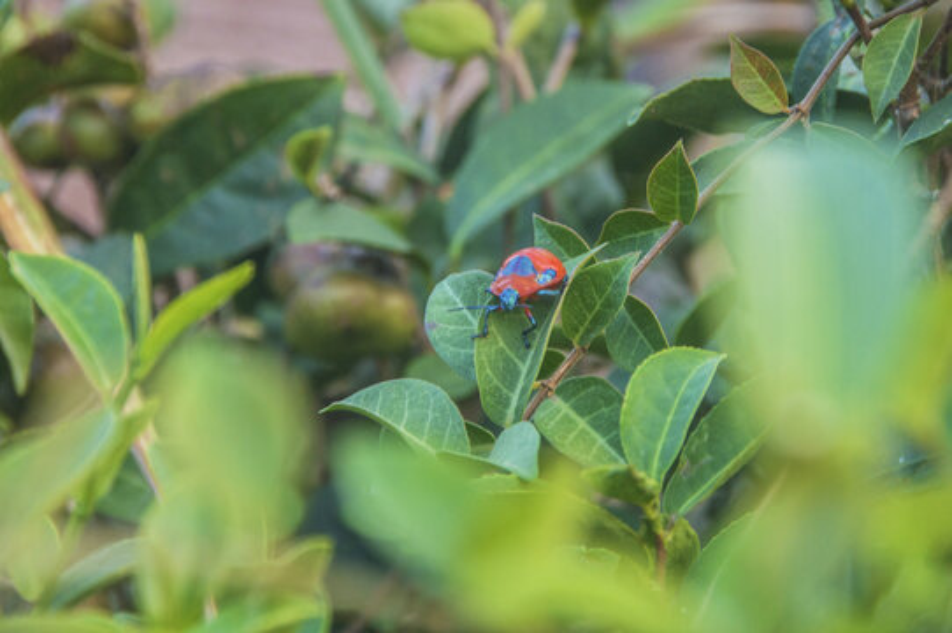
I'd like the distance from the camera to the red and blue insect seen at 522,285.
approx. 25.2 centimetres
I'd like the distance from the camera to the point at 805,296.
approx. 17.0 centimetres
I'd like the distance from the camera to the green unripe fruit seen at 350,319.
approx. 33.7 centimetres
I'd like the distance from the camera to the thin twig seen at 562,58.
approx. 40.6 centimetres
